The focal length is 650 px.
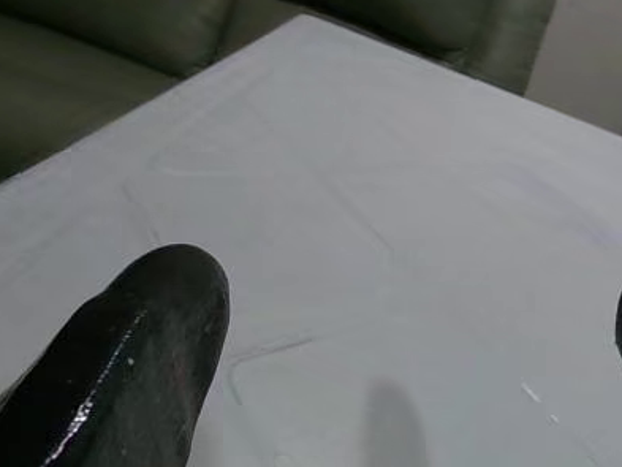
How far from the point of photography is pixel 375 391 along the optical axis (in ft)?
0.679

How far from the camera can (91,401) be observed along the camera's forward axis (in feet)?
0.210

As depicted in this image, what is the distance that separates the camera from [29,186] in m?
0.248

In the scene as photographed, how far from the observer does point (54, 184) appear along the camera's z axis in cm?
25.5

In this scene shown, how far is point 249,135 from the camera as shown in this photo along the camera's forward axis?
0.365 metres

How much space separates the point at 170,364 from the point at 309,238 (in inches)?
8.04

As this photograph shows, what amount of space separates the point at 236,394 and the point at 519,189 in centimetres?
31.8

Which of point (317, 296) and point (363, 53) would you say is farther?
point (363, 53)

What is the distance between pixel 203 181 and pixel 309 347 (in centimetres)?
11.3

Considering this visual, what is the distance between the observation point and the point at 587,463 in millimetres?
207

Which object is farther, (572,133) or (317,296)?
(572,133)

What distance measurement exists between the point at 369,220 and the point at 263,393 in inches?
5.67

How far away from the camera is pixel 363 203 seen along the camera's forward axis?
33.3 cm

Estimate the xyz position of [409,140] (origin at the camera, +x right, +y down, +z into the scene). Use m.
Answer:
(0.071, -0.067, 0.459)

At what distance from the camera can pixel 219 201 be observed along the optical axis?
0.934ft

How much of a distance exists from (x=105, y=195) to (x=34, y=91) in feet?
2.738

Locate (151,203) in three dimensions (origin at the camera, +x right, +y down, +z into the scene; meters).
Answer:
(-0.063, -0.012, 0.265)

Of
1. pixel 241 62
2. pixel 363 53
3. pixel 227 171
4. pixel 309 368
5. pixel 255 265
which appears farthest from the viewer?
pixel 363 53

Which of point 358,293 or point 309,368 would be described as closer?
point 309,368

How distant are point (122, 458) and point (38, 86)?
1.053m

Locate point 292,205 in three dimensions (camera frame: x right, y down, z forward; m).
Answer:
(-0.008, -0.013, 0.304)

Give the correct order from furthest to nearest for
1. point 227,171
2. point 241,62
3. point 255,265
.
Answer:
point 241,62 > point 227,171 > point 255,265

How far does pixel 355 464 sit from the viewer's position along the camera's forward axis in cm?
17.8
